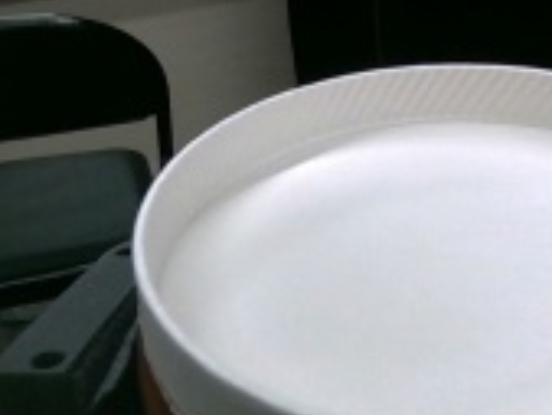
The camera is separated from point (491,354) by 69 mm.
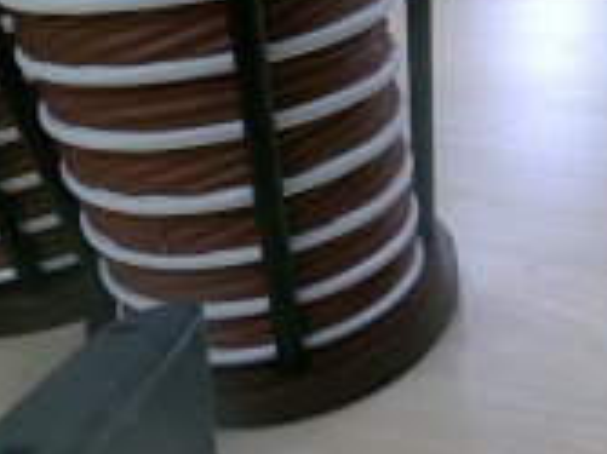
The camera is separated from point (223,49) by 165 mm.
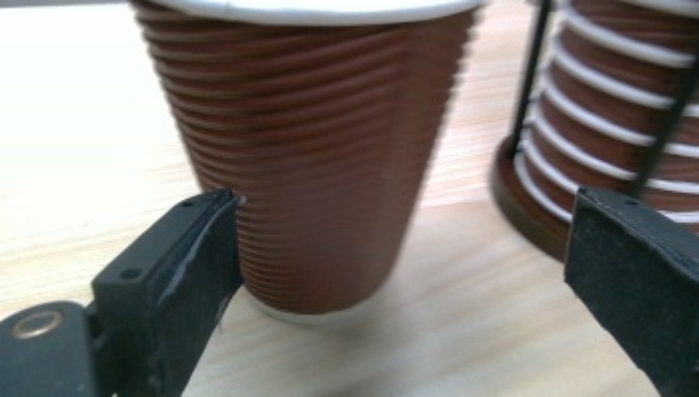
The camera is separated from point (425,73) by 99 mm.
